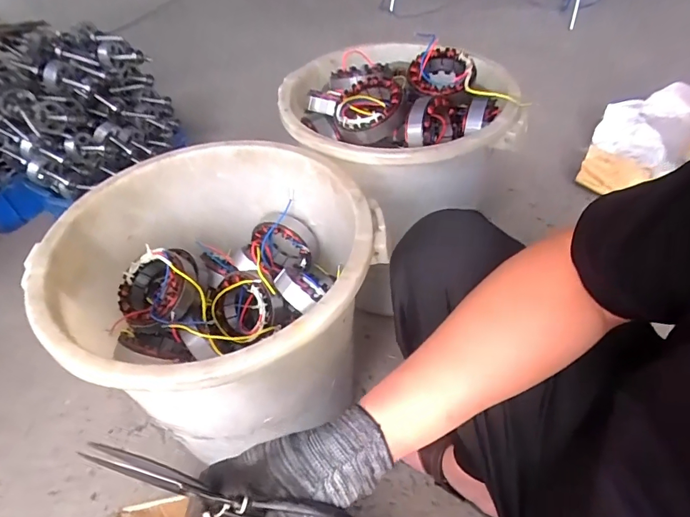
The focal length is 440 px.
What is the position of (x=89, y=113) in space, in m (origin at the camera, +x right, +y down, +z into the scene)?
(-0.670, -0.379, 1.165)

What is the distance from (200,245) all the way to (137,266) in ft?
0.372

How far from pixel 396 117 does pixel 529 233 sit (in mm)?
717

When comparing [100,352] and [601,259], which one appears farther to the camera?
[100,352]

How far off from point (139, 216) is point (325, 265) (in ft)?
1.018

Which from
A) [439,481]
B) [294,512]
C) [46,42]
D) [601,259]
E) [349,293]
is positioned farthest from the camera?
[46,42]

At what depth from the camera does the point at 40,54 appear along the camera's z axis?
3.390 feet

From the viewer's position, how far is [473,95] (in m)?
0.716

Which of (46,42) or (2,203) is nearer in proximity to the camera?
(46,42)

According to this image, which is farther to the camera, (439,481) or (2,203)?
(2,203)

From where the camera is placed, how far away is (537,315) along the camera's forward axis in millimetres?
365

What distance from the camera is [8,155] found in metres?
1.149

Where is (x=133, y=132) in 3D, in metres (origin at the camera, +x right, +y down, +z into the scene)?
(-0.597, -0.357, 1.254)

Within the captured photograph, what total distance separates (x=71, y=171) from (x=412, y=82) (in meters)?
0.928

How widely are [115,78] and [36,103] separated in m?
0.210

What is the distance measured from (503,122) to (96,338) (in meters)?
0.652

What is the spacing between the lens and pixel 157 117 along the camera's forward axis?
1.278 meters

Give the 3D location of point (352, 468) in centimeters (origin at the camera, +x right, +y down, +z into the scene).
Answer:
(0.6, 15.8, 33.4)

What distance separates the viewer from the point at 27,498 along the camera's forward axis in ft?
2.645

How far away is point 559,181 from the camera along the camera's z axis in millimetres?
1359

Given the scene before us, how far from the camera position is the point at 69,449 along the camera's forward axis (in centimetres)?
85.9

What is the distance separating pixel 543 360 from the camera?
0.381m

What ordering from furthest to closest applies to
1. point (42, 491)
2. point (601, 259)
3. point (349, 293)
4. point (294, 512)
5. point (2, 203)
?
1. point (2, 203)
2. point (42, 491)
3. point (349, 293)
4. point (601, 259)
5. point (294, 512)
